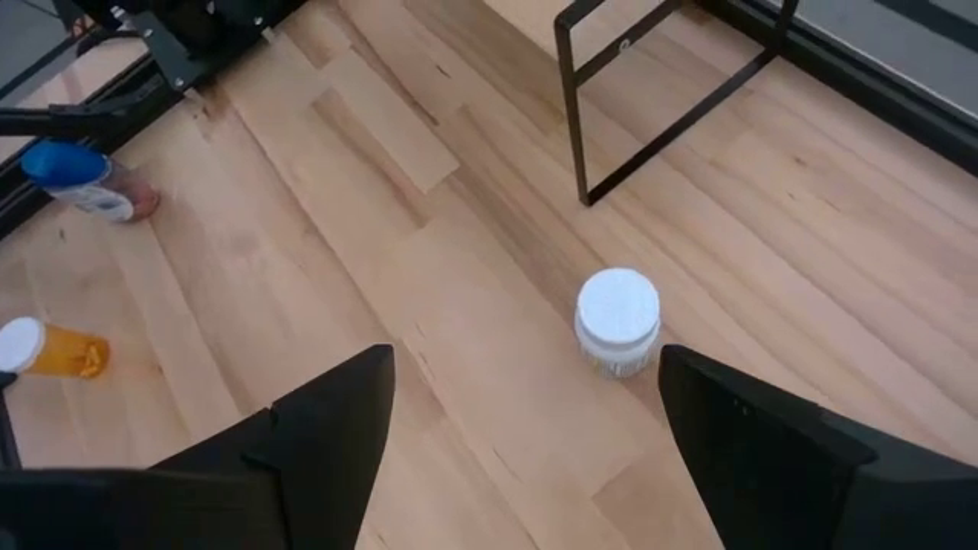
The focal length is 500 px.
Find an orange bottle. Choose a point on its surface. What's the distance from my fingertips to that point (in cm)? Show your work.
Where the fingertips would meet: pixel (534, 362), depth ≈ 10.9 cm
Orange bottle: pixel (49, 350), depth ≈ 40.4 cm
Ahead = object depth − fingertip depth = 40.4 − 10.9 = 29.5 cm
Right of the fingertips ≈ -36.9 cm
Down from the fingertips ≈ 4.1 cm
Distance = √(ahead² + right² + down²) = √(29.5² + (-36.9)² + 4.1²) = 47.4 cm
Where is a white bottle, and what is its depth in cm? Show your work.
Pixel: (616, 318)
Edge pixels: (575, 322), (659, 322)
Span in the image = 659 − 575 = 84 px
Actual span ≈ 4.4 cm
Distance = focal length × actual span / span in the image = 500 × 4.4 / 84 = 26.2 cm
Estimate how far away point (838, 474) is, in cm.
6.0
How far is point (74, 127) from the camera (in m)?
0.508
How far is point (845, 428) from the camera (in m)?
0.069
